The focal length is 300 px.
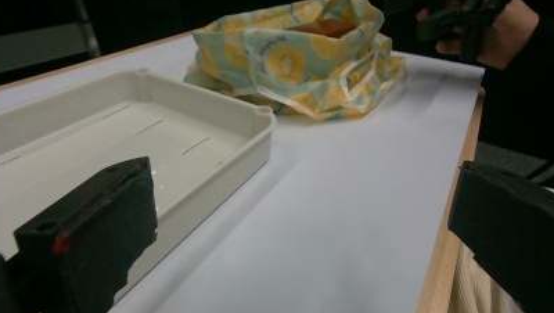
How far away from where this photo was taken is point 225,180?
21.9cm

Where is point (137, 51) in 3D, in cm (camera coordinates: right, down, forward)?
(-23.5, -17.6, 50.5)

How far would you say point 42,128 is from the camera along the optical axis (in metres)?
0.278

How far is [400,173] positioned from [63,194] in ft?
0.912

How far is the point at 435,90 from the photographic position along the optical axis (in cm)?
41.0

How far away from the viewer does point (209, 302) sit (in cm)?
16.8

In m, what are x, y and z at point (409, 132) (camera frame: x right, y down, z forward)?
(0.142, -0.026, 0.323)

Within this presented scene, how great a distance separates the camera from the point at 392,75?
0.416 metres

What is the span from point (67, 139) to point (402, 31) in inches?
22.71

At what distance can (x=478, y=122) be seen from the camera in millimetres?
349

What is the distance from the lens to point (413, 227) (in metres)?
0.217

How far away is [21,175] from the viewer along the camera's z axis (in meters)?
0.245

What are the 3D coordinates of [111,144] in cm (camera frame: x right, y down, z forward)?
(-15.7, -1.1, 28.3)

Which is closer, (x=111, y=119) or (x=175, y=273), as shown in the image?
(x=175, y=273)

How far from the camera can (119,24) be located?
1593 mm

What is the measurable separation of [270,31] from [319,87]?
80mm

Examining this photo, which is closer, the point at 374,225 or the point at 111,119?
the point at 374,225

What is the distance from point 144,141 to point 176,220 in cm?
13.1

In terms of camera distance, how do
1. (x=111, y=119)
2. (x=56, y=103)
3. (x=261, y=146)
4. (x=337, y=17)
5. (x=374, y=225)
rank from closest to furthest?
(x=374, y=225) < (x=261, y=146) < (x=56, y=103) < (x=111, y=119) < (x=337, y=17)

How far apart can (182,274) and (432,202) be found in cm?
19.3

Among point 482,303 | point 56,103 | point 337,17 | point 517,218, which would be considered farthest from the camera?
point 337,17

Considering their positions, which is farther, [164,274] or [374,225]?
[374,225]

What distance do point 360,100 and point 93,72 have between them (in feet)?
1.226
